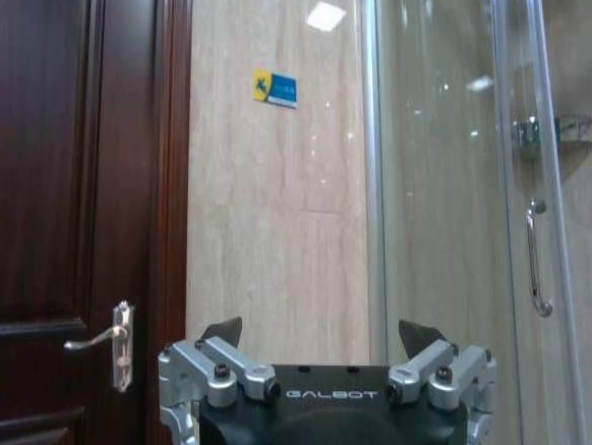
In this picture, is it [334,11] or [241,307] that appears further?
[334,11]

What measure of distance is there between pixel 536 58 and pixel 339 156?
1.581ft

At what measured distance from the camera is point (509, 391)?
63.7 centimetres

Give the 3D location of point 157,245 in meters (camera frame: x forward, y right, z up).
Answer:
(0.726, -0.302, -0.038)

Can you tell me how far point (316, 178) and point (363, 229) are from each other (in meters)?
0.18

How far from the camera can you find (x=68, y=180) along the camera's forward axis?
2.483 feet

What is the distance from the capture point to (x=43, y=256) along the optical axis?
728mm

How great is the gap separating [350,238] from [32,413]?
31.06 inches

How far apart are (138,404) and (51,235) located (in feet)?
1.13

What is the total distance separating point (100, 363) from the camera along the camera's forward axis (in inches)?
29.65

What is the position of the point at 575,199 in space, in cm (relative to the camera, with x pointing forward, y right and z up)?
(121.9, 105.7, 6.7)

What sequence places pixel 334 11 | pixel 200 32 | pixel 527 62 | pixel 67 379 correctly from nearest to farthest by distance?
1. pixel 527 62
2. pixel 67 379
3. pixel 200 32
4. pixel 334 11

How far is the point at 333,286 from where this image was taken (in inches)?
35.74

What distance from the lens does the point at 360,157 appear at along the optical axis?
3.231ft

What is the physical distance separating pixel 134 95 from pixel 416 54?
30.19 inches

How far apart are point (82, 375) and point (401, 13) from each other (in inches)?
43.90

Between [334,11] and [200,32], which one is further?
[334,11]

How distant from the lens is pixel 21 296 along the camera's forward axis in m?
0.71

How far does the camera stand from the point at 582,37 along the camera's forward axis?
1214 mm

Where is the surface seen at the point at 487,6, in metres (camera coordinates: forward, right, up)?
(0.729, 0.432, 0.365)

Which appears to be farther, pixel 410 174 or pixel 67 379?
pixel 410 174

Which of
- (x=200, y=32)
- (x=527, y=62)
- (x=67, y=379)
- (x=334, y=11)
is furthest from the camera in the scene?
(x=334, y=11)

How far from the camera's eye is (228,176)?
31.97 inches
